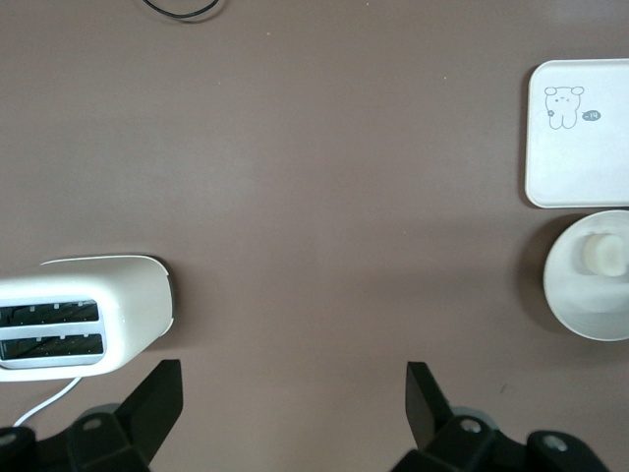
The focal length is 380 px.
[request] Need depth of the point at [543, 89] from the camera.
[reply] Roughly 57.4 cm from the viewpoint.
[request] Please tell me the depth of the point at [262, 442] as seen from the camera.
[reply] About 64.2 cm from the camera.
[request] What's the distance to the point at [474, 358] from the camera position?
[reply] 62.6 cm from the camera.
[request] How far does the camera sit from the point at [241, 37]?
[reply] 56.8 cm or so.
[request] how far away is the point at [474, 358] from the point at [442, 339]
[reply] Around 6.3 cm.
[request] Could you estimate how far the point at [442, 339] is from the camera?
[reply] 62.2 cm, roughly.
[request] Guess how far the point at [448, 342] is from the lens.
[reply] It's roughly 62.3 cm from the lens.
